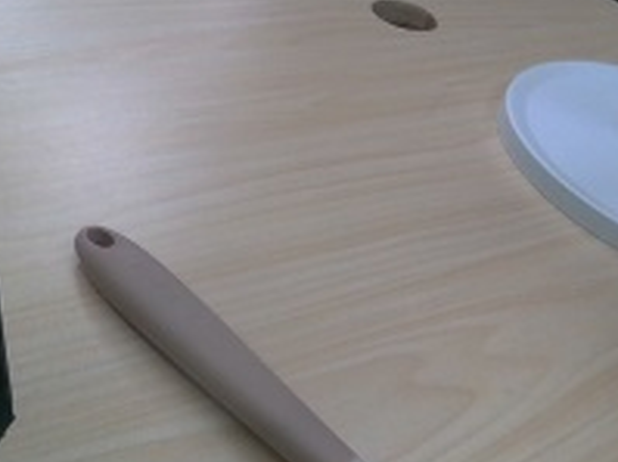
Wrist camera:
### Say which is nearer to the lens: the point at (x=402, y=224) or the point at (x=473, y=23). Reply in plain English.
The point at (x=402, y=224), it seems.

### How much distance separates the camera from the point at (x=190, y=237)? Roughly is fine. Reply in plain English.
Depth: 27 cm.

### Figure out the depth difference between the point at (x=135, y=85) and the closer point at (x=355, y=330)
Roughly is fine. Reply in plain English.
I'd say 9 cm.

